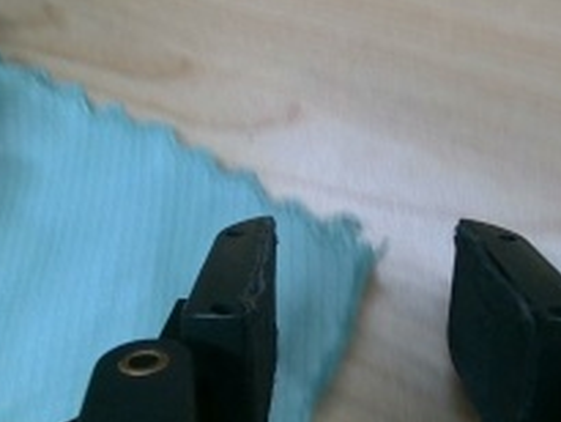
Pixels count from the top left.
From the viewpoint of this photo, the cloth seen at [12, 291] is 0.137 metres away.
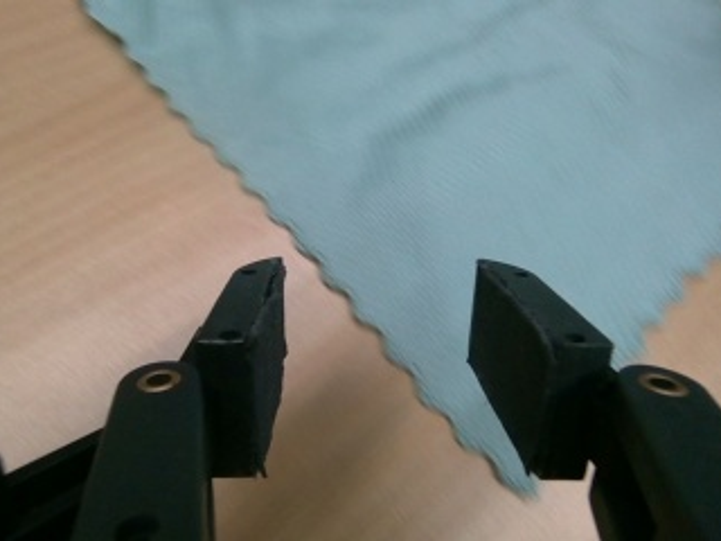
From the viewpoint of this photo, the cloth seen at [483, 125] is 0.183 metres away.
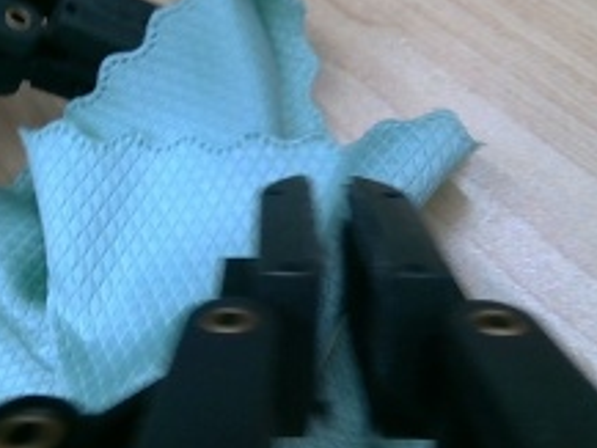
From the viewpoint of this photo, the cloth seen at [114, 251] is 0.114 metres away.
